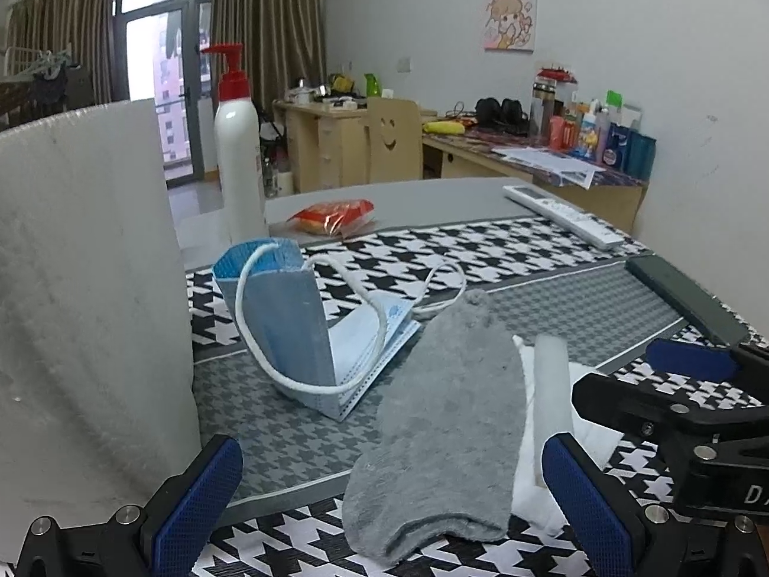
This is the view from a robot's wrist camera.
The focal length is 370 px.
To put the white cloth seen at (534, 504) where the blue face mask is, should it go right or left in the photo?
left
vertically in the picture, does the white cloth seen at (534, 504) go down or up to reach the blue face mask?
up
Hey, in this wrist-cam shot, is the grey sock down or up from the white cloth seen at (534, 504)?
up
The grey sock is the target. Which way does the blue face mask have to move in the image to reach it, right or left?
right
Would the gripper, opening to 3 centimetres, be wide enough for the grey sock?
no
